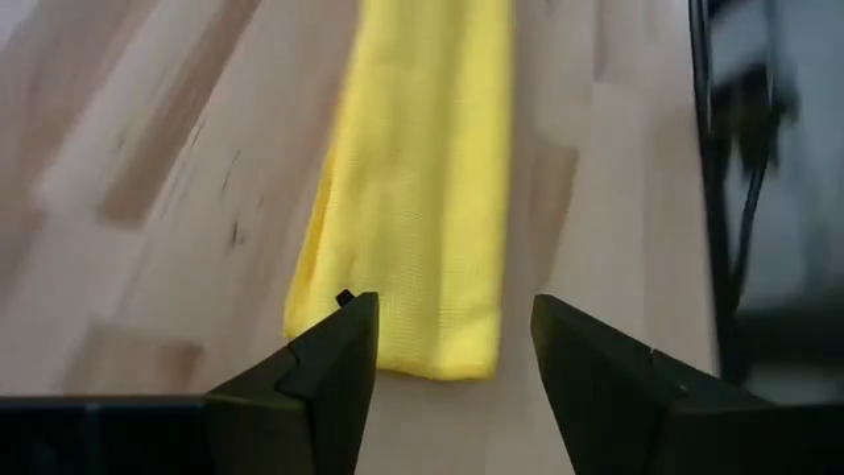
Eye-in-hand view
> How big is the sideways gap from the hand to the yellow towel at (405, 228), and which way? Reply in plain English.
The lateral move that lines the hand up with the yellow towel at (405, 228) is 2.0 cm to the left.
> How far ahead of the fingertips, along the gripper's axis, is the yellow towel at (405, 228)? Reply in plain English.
Ignoring sideways offset, the yellow towel at (405, 228) is ahead of the fingertips along the tool axis by 9.6 cm.
